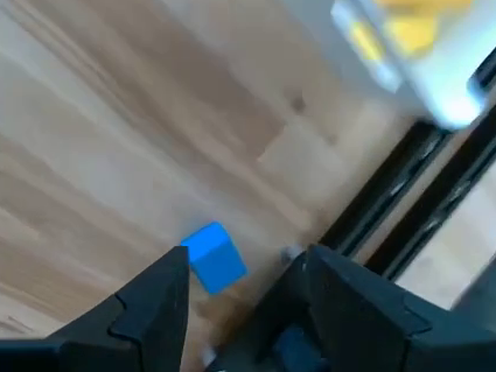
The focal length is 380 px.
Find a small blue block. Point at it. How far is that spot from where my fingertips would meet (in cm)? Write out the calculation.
Where the fingertips would meet: pixel (251, 261), depth ≈ 10.9 cm
Small blue block: pixel (217, 265), depth ≈ 25.2 cm
Ahead = object depth - fingertip depth = 25.2 - 10.9 = 14.3 cm
Right of the fingertips ≈ -0.9 cm
Down from the fingertips ≈ 2.7 cm
Straight-line distance = √(ahead² + right² + down²) = √(14.3² + (-0.9)² + 2.7²) = 14.6 cm
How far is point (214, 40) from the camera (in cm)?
23.7
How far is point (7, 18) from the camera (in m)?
0.197
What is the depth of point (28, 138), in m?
0.218
